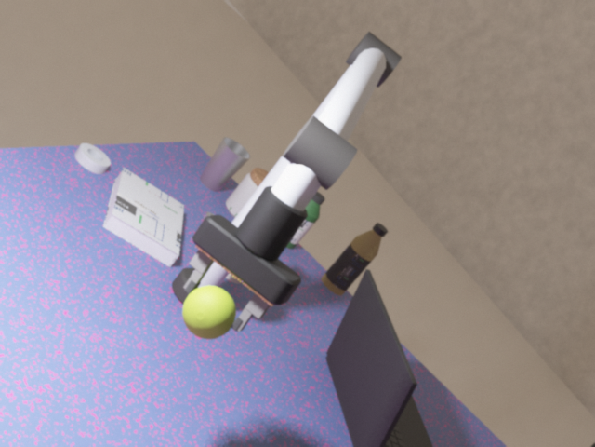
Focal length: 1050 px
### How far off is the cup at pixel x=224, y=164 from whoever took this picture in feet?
7.0 feet

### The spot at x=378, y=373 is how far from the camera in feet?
5.5 feet

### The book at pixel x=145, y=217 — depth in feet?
5.9 feet

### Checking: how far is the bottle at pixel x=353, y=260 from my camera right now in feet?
7.0 feet

